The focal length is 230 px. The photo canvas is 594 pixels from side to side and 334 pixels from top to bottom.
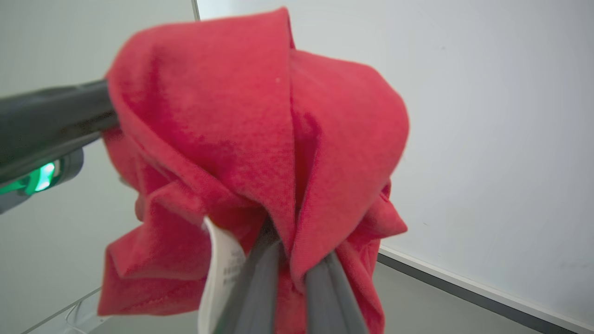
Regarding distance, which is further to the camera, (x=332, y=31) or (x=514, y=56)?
(x=332, y=31)

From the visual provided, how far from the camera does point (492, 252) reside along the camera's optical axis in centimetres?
52.1

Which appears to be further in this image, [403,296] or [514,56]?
[403,296]

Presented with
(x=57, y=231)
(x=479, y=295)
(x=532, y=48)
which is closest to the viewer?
(x=532, y=48)

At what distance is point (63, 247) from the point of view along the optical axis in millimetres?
502

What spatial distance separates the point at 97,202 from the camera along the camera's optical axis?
21.39 inches

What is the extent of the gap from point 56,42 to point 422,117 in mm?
775

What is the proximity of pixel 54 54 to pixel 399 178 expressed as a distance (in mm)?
814

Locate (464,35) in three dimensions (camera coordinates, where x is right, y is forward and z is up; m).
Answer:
(0.312, 0.399, 0.278)

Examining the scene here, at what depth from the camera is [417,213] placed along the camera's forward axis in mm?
608

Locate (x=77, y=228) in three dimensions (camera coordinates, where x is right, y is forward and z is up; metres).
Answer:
(-0.518, 0.518, -0.103)

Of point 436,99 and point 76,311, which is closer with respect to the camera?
point 436,99

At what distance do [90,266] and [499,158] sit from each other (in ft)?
3.198

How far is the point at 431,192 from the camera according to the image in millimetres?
562

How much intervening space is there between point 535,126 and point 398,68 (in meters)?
0.279

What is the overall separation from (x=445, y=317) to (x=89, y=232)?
2.965 ft

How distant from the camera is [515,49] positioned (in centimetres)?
36.0

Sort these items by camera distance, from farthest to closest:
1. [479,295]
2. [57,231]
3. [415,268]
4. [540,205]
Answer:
[415,268] → [479,295] → [57,231] → [540,205]

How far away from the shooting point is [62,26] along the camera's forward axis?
41.3 centimetres

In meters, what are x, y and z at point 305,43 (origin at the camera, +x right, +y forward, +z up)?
(0.027, 0.619, 0.395)

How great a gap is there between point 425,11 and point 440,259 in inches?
23.54

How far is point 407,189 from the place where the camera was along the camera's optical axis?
0.600 metres

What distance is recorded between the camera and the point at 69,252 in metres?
0.513
